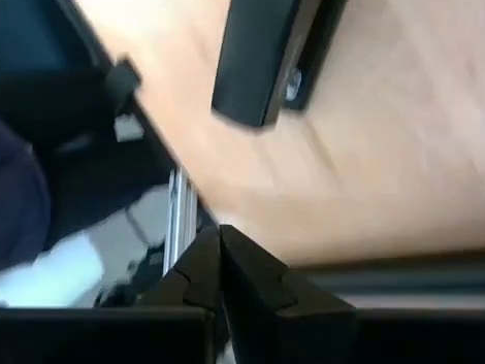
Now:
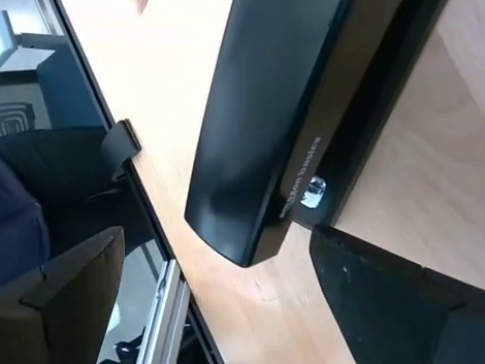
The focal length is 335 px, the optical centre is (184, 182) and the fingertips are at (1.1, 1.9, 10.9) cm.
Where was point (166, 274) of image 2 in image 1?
[175, 183]
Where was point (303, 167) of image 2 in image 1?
[293, 59]
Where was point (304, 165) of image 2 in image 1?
[292, 54]
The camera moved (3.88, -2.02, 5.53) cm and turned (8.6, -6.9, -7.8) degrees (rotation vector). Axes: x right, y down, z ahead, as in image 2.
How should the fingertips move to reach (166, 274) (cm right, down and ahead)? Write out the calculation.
In image 1: (175, 183)
Lens distortion: small
With the camera's turn undone = (175, 183) rotated by (-8.6, 6.9, 7.8) degrees = (212, 235)
Disparity in x = 212 - 166 = 46 px
Pixels from centre = 212 - 184 = 28 px
Depth = (focal length · move right - pixels from centre · move ahead) / disparity = (335 · 3.88 - 28 · 5.53) / 46 = (1299.8 - 154.84) / 46 = 1144.96 / 46 = 24.9 cm
Right of the camera = (x - centre x) · depth / focal length = (166 - 184) · 24.9 / 335 = -1.3 cm
Down from the camera = (y - centre y) · depth / focal length = (274 - 182) · 24.9 / 335 = 6.8 cm
From the fingertips = (right, down, depth) - fingertips = (-1.3, 6.8, 24.9) - (1.1, 1.9, 10.9) = (-2.4, 4.9, 14.0) cm
Is that point where the fingertips would close? no
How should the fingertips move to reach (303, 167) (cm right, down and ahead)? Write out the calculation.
In image 1: (293, 59)
Lens distortion: small
With the camera's turn undone = (293, 59) rotated by (-8.6, 6.9, 7.8) degrees = (347, 127)
Disparity in x = 347 - 303 = 44 px
Pixels from centre = 347 - 184 = 163 px
Depth = (focal length · move right - pixels from centre · move ahead) / disparity = (335 · 3.88 - 163 · 5.53) / 44 = (1299.8 - 901.39) / 44 = 398.41 / 44 = 9.1 cm
Right of the camera = (x - centre x) · depth / focal length = (303 - 184) · 9.1 / 335 = 3.2 cm
Down from the camera = (y - centre y) · depth / focal length = (167 - 182) · 9.1 / 335 = -0.4 cm
From the fingertips = (right, down, depth) - fingertips = (3.2, -0.4, 9.1) - (1.1, 1.9, 10.9) = (2.1, -2.3, -1.8) cm
Is that point where the fingertips would close? no
